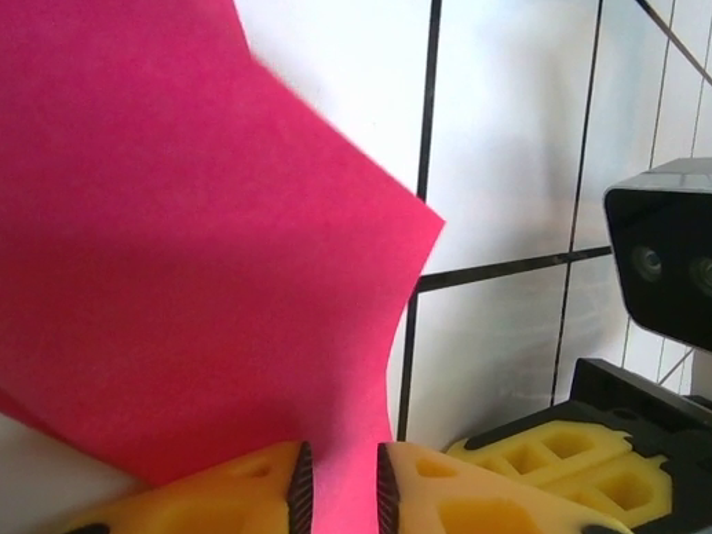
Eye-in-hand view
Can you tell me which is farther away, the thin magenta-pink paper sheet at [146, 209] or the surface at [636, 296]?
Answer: The surface at [636, 296], I'd say.
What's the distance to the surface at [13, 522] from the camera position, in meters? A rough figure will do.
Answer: About 0.06m from the camera.
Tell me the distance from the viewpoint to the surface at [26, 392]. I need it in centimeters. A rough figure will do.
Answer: Around 6cm.
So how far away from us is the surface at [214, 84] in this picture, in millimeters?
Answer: It's about 69mm away.
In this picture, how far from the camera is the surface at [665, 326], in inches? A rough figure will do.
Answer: Approximately 6in.
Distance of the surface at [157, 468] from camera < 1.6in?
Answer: No
